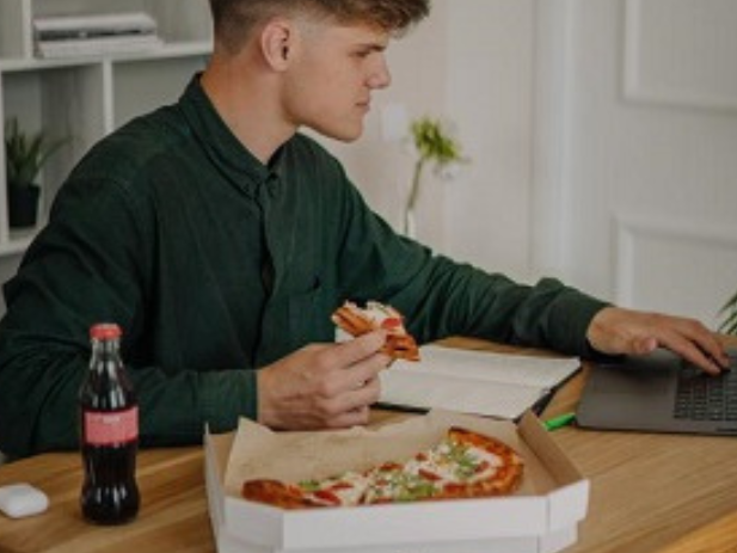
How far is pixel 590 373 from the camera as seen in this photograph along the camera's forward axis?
2610 millimetres

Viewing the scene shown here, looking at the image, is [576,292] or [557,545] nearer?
[557,545]

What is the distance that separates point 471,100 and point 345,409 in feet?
8.86

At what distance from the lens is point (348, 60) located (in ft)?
8.47

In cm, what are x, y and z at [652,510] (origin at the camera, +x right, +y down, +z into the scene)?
(31, 25, 207)

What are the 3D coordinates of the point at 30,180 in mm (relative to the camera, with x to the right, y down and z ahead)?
(-753, -213, 4252)

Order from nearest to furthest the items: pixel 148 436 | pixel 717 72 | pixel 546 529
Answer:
pixel 546 529
pixel 148 436
pixel 717 72

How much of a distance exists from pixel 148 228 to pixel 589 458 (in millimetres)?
656

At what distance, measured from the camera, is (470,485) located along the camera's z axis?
6.40ft

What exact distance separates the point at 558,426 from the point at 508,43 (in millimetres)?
2497

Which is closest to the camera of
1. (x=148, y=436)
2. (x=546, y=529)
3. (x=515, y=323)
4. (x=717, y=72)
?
(x=546, y=529)

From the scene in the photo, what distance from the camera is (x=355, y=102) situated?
8.49 feet

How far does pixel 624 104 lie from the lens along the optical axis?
4.63 metres

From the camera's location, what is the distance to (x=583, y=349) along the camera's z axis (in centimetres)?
268

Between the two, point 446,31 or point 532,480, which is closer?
point 532,480

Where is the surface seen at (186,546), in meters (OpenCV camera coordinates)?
(-0.19, 0.28, 1.95)

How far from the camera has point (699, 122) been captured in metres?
4.48

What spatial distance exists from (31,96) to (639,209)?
1479mm

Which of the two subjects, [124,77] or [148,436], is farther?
[124,77]

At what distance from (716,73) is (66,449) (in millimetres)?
2553

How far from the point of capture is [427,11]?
2.64m

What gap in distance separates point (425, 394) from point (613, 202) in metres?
2.33

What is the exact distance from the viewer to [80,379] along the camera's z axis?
228 centimetres
